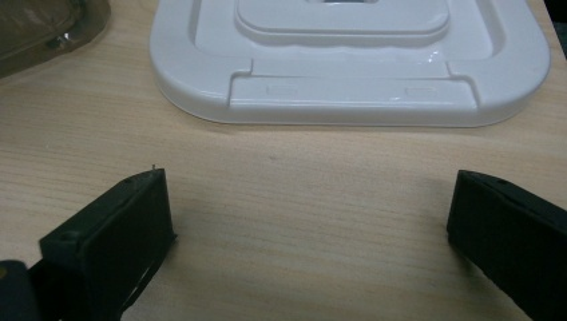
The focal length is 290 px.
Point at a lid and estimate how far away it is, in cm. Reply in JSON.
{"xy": [348, 80], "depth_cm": 11.2}
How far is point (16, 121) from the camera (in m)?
0.116
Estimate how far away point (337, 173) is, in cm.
10.6
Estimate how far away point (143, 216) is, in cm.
6.8
